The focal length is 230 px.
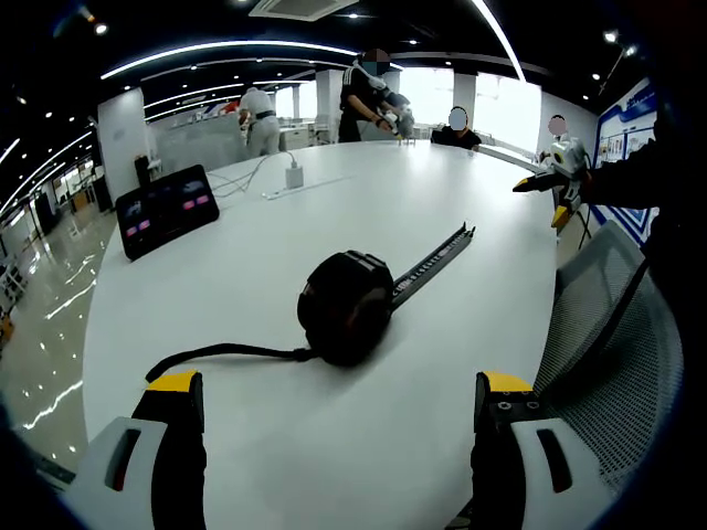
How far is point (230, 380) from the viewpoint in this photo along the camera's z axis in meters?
0.18

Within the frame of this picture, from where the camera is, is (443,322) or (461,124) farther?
(461,124)

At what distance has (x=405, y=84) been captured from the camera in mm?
4658

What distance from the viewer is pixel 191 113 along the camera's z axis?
394.2 cm

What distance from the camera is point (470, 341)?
22.4 centimetres

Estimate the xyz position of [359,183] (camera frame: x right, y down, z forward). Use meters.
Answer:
(0.034, -0.237, 0.622)

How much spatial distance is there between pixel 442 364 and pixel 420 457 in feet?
0.32

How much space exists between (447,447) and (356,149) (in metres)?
1.28

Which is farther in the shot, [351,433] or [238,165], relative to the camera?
[238,165]

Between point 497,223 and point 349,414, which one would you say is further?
point 497,223

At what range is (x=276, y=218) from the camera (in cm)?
44.4

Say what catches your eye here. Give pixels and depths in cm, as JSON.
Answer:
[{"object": "black tape measure", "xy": [345, 307], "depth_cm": 16.4}, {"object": "white worktop", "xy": [222, 276], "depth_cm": 29.6}, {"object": "power strip", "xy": [289, 191], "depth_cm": 56.0}, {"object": "tablet", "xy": [168, 209], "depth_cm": 37.4}]

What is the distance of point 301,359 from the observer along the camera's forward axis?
199 millimetres

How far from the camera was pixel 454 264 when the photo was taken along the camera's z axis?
12.97 inches

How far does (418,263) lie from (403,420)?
20.4 centimetres

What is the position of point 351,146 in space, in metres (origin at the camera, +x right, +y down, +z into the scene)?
(0.025, -0.718, 1.236)

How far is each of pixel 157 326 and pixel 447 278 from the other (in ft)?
1.29

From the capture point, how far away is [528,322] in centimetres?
23.5
